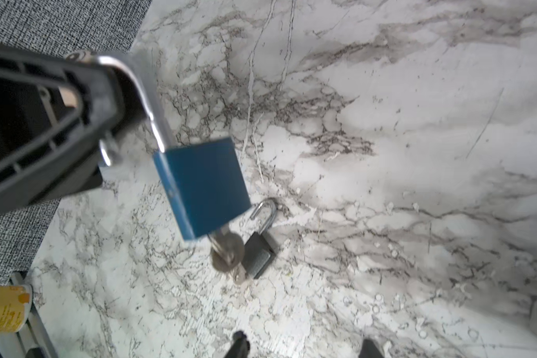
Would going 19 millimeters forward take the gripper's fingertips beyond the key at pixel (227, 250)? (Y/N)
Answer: N.
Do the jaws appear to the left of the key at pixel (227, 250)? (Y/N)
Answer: N.
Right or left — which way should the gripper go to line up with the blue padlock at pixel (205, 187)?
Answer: Left.
